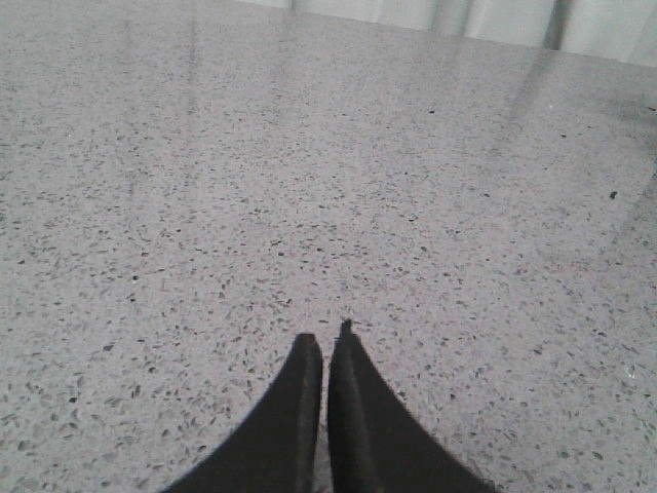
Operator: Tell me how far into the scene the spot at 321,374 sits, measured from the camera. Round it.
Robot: 9 centimetres
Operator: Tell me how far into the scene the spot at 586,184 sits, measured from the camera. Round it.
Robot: 31 centimetres
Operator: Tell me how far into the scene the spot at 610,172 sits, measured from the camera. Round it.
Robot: 33 centimetres
